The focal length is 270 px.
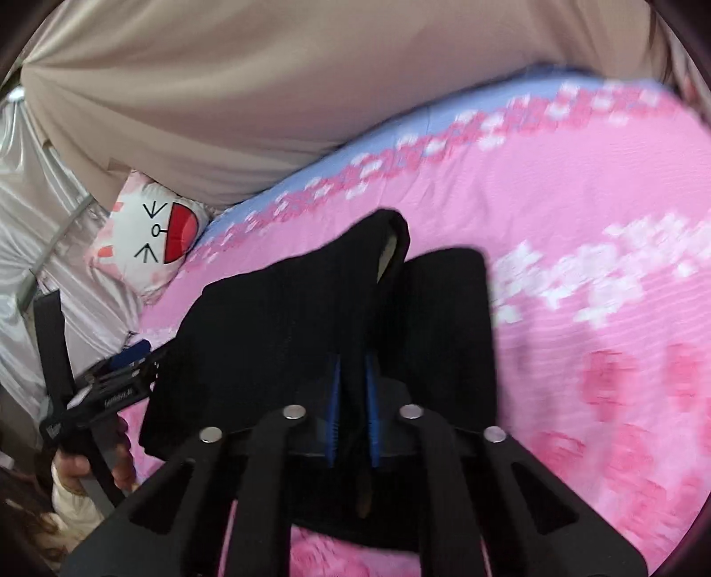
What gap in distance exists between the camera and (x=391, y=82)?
0.334 m

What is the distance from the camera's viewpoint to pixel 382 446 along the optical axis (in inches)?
2.60

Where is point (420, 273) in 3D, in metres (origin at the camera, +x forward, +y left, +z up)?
(0.174, -0.043, 0.011)

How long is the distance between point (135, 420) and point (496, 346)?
1.716 ft

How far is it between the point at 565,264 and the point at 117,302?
1.099 m

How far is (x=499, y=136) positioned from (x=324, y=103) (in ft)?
0.927

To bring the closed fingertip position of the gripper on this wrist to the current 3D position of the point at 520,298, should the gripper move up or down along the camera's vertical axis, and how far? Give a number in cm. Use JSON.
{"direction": "up", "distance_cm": 3.2}

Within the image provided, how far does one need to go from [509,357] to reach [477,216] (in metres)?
0.124

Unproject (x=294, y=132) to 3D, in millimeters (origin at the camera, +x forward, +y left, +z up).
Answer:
(453, 112, 299)

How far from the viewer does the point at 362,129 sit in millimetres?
456

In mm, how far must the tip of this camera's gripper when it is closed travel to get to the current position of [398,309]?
49

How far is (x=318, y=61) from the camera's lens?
29.6 centimetres

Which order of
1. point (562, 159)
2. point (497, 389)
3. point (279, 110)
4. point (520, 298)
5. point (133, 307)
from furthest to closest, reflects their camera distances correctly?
point (133, 307) → point (279, 110) → point (562, 159) → point (520, 298) → point (497, 389)

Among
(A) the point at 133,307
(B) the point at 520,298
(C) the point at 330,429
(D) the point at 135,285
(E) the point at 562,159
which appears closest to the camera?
(C) the point at 330,429

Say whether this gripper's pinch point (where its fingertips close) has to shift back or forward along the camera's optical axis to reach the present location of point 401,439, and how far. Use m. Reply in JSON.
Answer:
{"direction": "back", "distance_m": 0.060}

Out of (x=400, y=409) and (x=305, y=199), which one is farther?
(x=305, y=199)

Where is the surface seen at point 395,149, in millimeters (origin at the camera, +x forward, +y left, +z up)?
(379, -65, 216)

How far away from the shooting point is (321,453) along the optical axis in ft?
0.211

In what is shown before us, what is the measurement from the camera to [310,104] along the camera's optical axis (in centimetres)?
37.7

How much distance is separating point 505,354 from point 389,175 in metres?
0.278

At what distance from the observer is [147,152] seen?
514 millimetres

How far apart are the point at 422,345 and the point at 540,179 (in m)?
0.186

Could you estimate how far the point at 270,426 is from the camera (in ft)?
0.230

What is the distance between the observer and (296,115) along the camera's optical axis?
403mm

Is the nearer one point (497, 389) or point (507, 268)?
point (497, 389)

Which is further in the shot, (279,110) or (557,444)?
(279,110)

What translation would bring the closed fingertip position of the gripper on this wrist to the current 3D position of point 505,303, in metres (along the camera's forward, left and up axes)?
(0.018, -0.091, 0.029)
